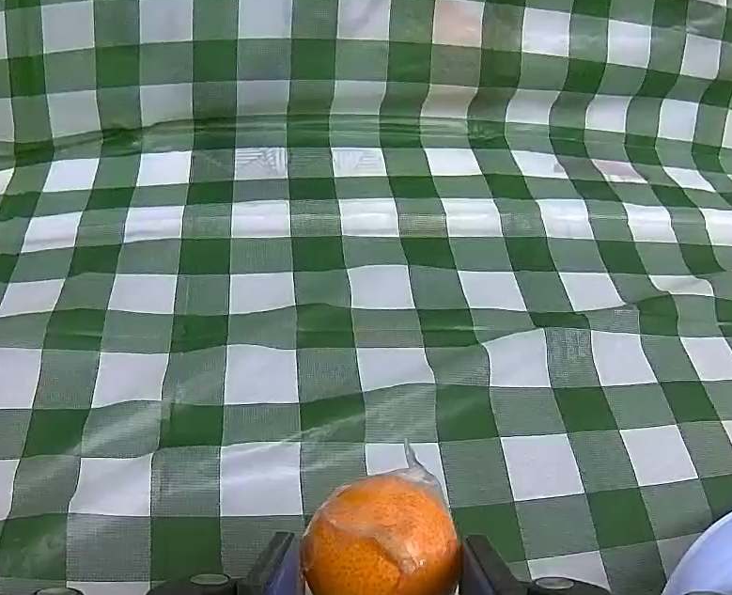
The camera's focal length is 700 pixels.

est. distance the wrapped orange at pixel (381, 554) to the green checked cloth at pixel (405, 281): 246 millimeters
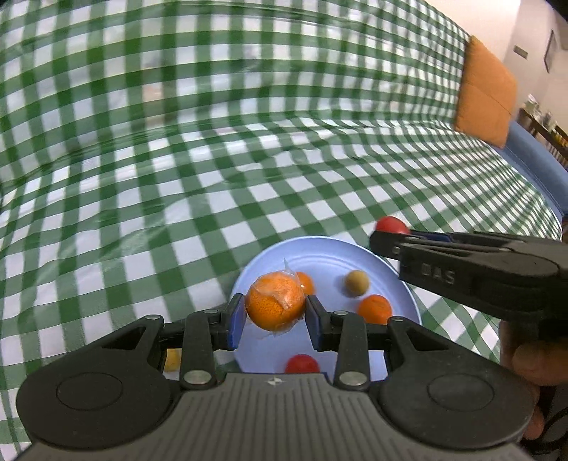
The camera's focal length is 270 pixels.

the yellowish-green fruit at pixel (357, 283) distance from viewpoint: 267 millimeters
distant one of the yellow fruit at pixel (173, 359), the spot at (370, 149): the spot at (370, 149)
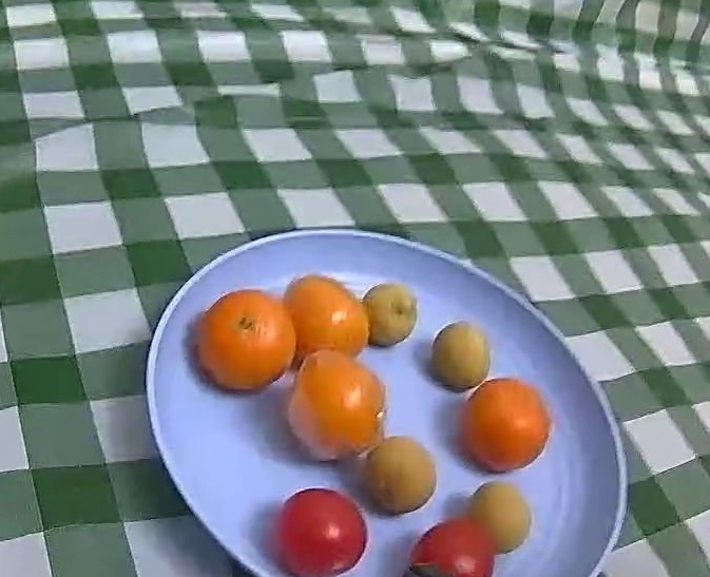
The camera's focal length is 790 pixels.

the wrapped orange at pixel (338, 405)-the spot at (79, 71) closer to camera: the wrapped orange at pixel (338, 405)
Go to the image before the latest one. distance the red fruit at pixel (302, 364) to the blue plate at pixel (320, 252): 130 millimeters
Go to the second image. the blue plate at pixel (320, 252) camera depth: 295 millimeters
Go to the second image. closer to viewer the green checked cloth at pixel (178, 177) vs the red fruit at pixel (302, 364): the red fruit
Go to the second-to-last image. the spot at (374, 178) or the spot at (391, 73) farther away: the spot at (391, 73)
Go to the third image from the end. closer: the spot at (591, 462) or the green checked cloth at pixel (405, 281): the spot at (591, 462)
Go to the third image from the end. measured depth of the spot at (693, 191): 461 millimeters
